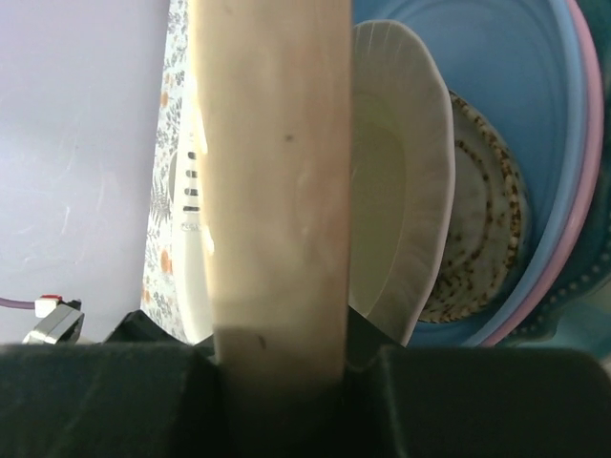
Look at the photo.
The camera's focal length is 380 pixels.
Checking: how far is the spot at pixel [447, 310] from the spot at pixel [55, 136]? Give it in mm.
747 mm
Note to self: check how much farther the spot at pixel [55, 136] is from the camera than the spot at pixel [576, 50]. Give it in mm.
562 mm
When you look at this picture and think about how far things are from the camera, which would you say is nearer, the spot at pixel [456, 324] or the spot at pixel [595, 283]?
The spot at pixel [595, 283]
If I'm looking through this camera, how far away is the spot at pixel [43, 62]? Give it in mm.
617 mm
